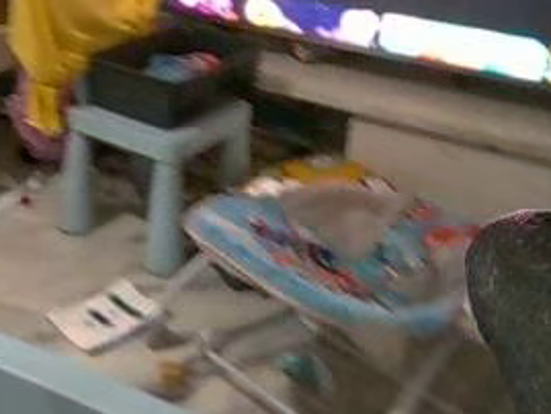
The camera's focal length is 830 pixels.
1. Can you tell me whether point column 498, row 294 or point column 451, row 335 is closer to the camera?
point column 498, row 294
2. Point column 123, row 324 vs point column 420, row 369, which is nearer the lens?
point column 420, row 369
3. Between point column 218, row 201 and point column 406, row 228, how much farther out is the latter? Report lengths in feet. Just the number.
1.0
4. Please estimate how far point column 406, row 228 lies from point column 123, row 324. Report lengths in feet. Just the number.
1.8
